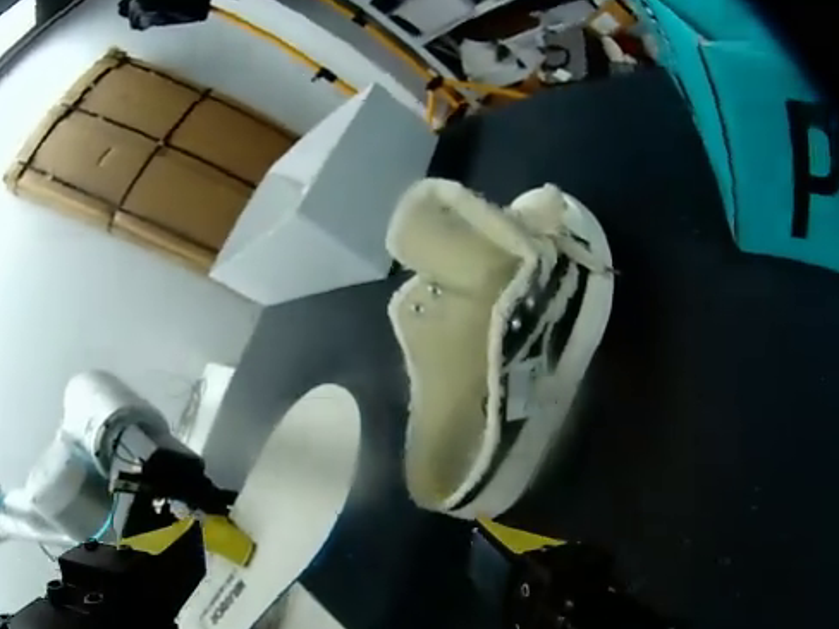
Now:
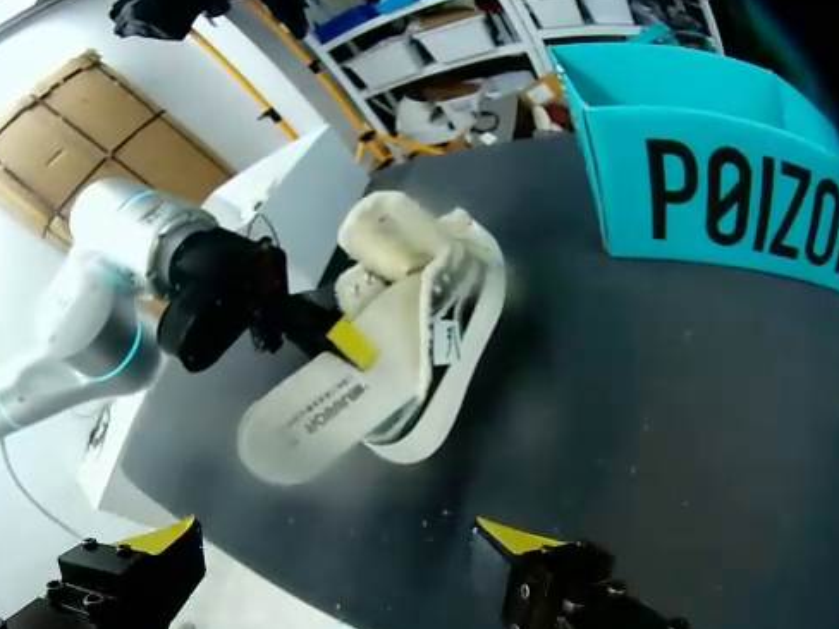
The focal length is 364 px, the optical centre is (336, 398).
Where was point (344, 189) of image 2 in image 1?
[408, 152]
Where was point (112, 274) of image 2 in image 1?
moved
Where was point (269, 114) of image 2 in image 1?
[322, 74]
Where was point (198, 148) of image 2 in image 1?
[255, 118]
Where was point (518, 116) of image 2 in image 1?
[587, 48]
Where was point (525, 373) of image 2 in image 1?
[631, 422]
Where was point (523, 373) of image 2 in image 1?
[629, 421]
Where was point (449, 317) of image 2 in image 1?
[534, 353]
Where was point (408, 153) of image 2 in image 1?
[482, 97]
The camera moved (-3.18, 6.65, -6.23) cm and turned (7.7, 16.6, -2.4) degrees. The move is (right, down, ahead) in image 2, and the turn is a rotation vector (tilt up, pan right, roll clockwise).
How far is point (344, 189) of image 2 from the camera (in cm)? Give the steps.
In image 1: (408, 152)
Lens distortion: too large to triangulate
Depth ≈ 54.1 cm
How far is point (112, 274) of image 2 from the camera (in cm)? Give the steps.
In image 1: it moved, so can't triangulate
Depth ≈ 28.4 cm
